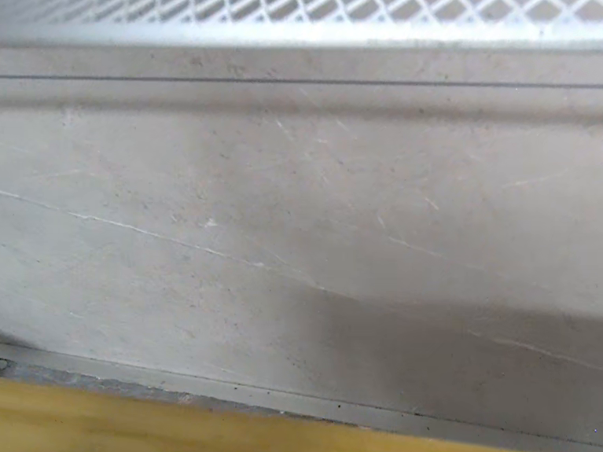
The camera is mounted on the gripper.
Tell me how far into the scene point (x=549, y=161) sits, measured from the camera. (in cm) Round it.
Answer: Close to 22 centimeters.
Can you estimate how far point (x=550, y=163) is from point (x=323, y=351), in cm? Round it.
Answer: It's about 20 centimeters.
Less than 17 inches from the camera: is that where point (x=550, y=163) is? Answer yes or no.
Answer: Yes
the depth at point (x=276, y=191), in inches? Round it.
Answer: The depth is 12 inches.
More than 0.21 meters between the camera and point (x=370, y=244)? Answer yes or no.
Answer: Yes
